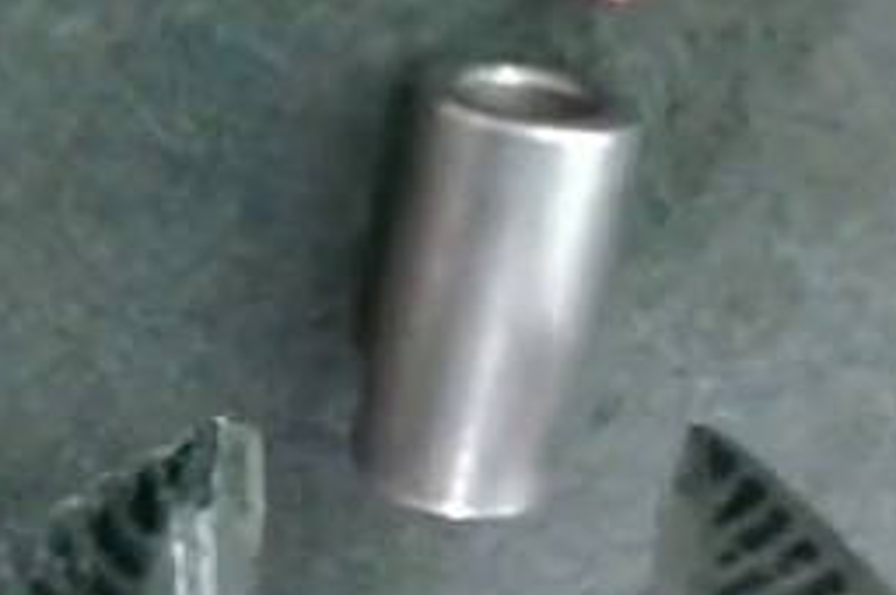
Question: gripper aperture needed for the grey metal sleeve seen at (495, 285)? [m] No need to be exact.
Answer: 0.02 m

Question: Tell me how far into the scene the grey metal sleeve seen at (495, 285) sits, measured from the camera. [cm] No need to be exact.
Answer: 12 cm

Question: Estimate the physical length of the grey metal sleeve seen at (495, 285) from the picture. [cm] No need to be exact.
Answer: 4 cm

